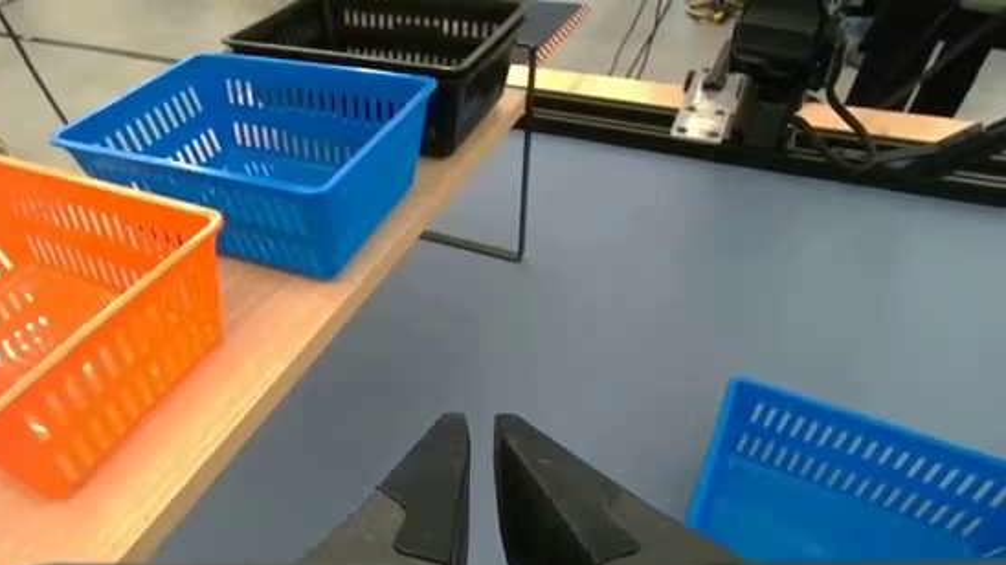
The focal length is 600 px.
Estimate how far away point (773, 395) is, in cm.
32.7
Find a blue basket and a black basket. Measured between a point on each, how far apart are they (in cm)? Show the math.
Blue basket: pixel (276, 140), depth ≈ 34.6 cm
Black basket: pixel (443, 39), depth ≈ 39.0 cm
Difference in the image plane ≈ 12.8 cm
Depth difference = 39.0 - 34.6 = 4.4 cm
Straight-line distance = √(difference in the image plane² + depth difference²) = √(12.8² + 4.4²) = 13.5 cm
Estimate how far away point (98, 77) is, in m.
3.01
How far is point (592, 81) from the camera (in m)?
0.74
